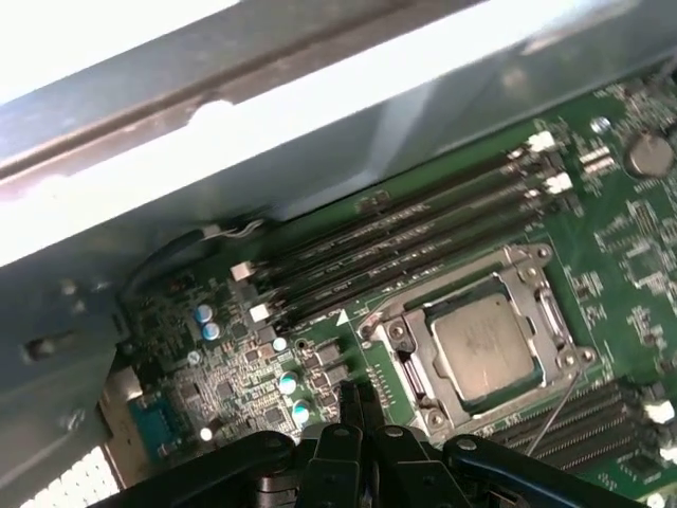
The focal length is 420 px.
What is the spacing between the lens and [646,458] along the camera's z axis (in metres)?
0.194

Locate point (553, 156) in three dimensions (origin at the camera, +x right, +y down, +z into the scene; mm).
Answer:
(99, -48, 190)

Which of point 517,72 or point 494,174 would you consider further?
point 494,174

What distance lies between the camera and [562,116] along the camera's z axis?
209 millimetres

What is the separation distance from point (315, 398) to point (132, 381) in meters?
0.084

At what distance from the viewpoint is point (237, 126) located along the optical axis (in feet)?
0.183

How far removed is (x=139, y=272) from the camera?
0.145 metres

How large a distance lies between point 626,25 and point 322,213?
13.4 centimetres

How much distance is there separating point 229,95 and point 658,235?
9.24 inches

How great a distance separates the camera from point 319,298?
206mm

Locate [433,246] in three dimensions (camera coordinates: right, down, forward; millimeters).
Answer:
(48, -8, 206)

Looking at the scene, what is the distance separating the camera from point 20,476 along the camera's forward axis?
128 millimetres

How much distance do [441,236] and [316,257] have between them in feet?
0.203

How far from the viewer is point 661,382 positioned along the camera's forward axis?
0.686 feet

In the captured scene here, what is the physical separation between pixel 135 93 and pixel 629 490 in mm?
235

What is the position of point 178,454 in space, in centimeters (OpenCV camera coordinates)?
(-7.7, 9.3, 20.2)

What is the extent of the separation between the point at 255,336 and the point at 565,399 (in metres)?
0.157

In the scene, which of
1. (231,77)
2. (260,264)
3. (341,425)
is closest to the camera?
(231,77)

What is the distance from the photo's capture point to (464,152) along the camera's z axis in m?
0.206

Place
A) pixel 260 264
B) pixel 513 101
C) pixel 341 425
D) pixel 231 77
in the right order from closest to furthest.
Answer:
pixel 231 77
pixel 341 425
pixel 513 101
pixel 260 264

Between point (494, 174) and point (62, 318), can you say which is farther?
point (494, 174)

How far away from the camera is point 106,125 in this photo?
2.14 inches

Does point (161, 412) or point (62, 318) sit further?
point (161, 412)
